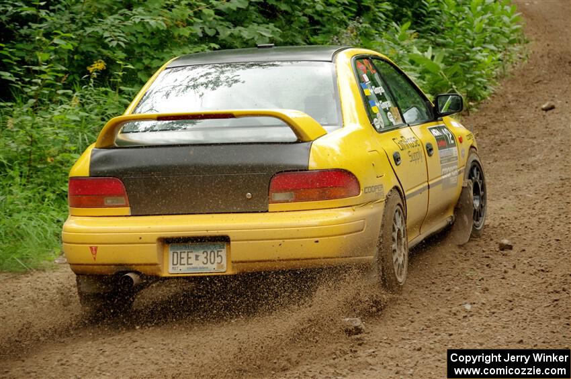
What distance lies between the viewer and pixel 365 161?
843cm

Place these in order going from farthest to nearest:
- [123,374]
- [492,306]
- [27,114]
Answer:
[27,114] > [492,306] > [123,374]

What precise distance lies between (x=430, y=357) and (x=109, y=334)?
2.15 metres

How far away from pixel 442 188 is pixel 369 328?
3056mm

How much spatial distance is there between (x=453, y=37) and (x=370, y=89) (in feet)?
50.6

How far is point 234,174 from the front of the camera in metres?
8.08

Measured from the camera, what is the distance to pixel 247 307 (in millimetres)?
9049

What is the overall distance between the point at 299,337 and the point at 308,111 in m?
1.64

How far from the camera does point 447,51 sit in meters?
25.1

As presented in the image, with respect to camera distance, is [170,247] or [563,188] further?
[563,188]

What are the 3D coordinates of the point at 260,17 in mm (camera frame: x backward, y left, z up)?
(-19473, 304, 2131)

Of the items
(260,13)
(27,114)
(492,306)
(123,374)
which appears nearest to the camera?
(123,374)

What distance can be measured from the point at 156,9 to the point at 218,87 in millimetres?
8035

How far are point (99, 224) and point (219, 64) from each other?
1794 millimetres

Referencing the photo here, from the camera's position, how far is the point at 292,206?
26.4 feet

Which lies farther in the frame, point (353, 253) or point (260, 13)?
point (260, 13)

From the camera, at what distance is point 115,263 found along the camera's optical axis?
826 cm

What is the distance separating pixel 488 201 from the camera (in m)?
15.5

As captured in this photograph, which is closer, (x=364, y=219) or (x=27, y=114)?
(x=364, y=219)

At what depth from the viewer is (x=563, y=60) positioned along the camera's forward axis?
29.4 metres

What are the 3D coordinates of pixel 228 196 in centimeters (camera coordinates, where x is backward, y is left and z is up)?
(-812, 29, -3)

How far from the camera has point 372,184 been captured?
333 inches

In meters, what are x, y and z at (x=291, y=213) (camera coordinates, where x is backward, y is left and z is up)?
(-8.03, -0.03, -0.12)
